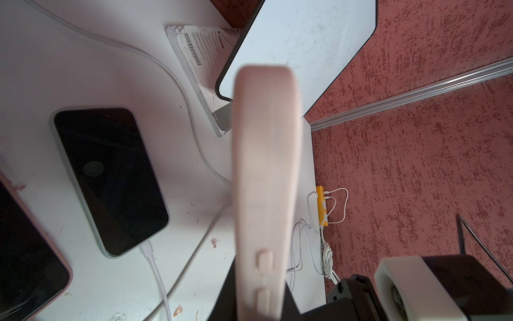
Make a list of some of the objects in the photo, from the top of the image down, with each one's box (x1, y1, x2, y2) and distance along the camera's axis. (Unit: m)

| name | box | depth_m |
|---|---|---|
| white tablet | [215, 0, 377, 115] | 0.352 |
| black smartphone | [54, 108, 169, 258] | 0.194 |
| yellow power strip | [316, 185, 328, 226] | 0.774 |
| white charging cable | [139, 239, 172, 321] | 0.217 |

